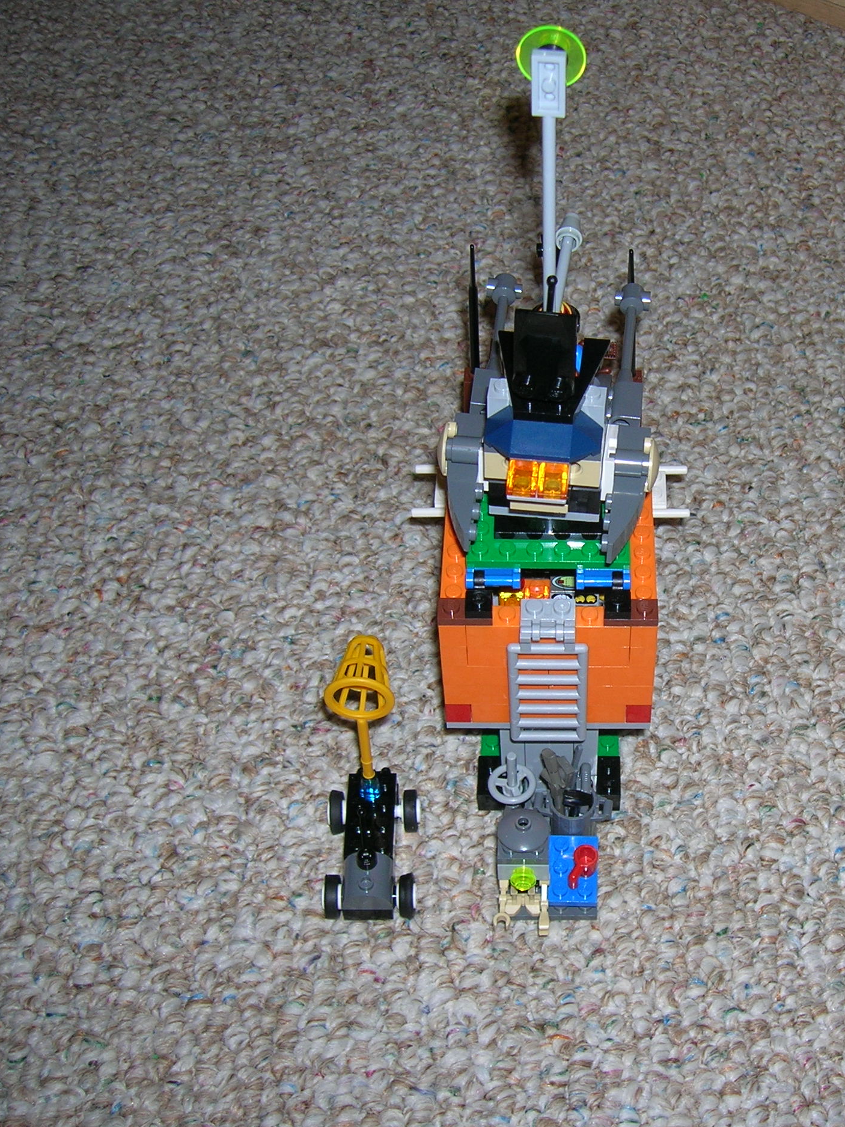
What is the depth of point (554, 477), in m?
0.414
